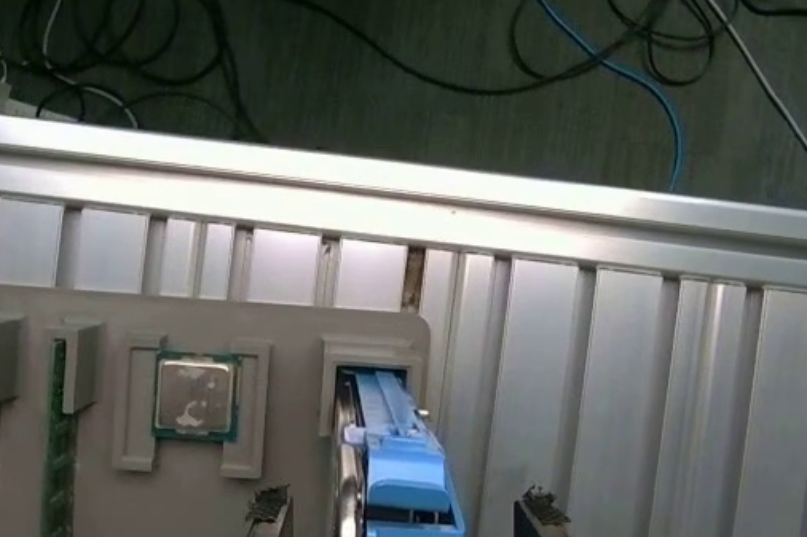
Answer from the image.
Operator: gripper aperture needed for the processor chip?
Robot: About 3.4 cm across.
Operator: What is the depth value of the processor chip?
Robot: About 27.0 cm.
